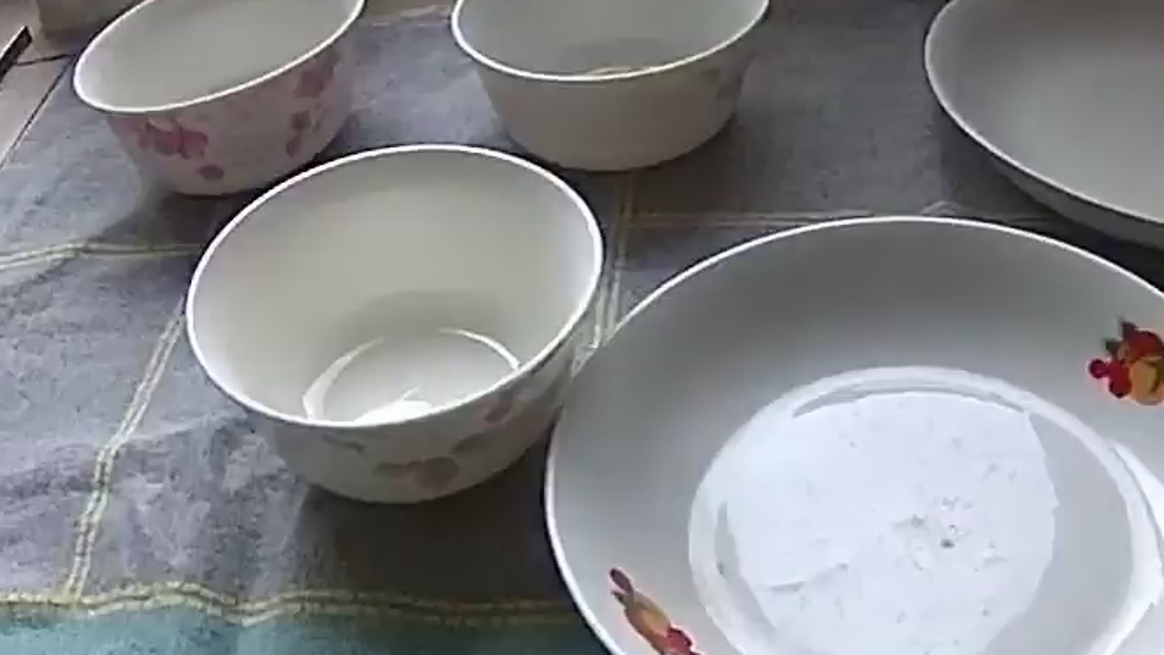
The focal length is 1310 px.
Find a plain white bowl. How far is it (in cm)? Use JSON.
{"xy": [603, 83], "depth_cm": 38.9}
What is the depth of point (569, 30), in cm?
46.0
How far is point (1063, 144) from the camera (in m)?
0.439
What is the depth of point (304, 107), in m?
0.418
